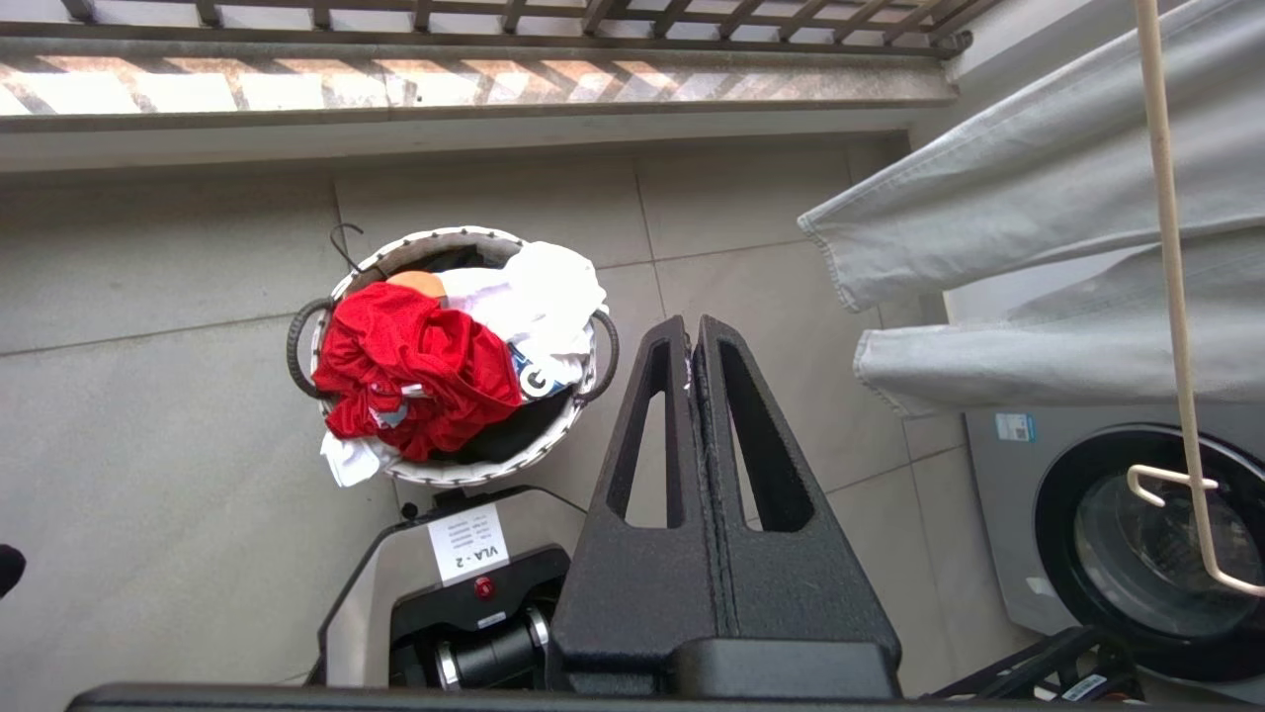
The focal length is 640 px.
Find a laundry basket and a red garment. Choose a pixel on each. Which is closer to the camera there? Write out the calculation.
Laundry basket: at (437, 473), depth ≈ 92.0 cm
Red garment: at (401, 342), depth ≈ 77.7 cm
Depths: 77.7 < 92.0
Closer: red garment
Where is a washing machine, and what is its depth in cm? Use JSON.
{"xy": [1095, 550], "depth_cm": 145.4}
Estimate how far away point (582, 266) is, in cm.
96.0
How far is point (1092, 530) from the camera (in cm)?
145.4
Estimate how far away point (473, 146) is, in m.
1.171
